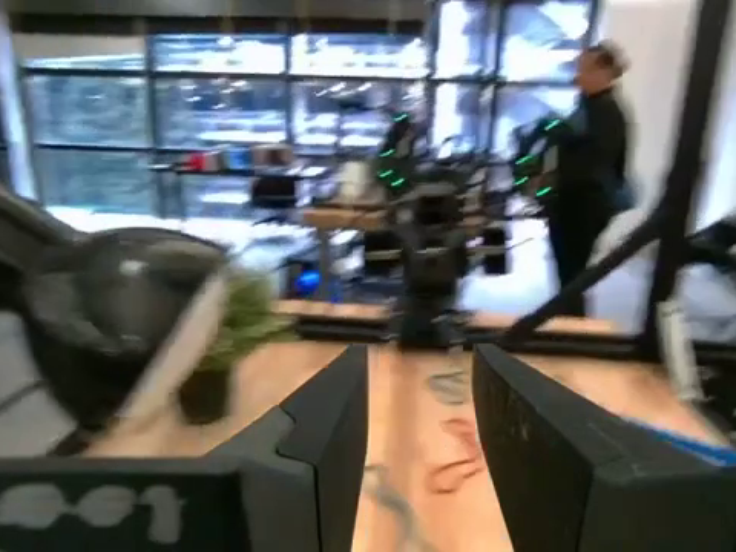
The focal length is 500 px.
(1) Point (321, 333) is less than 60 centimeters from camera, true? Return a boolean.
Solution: False
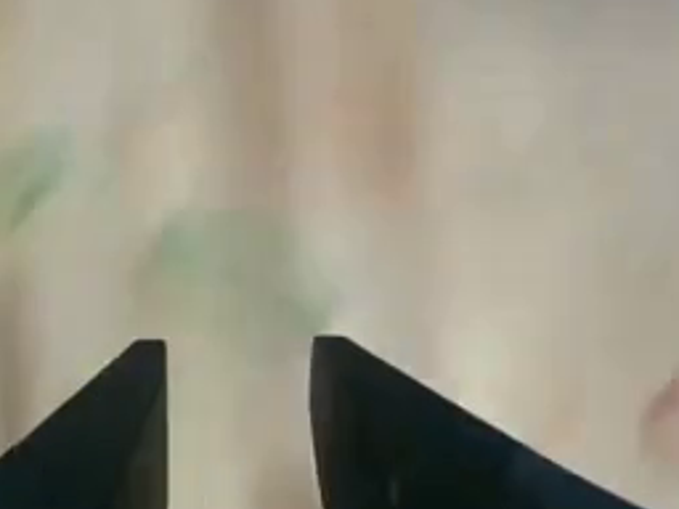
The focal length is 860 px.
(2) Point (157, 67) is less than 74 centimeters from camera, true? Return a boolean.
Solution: True
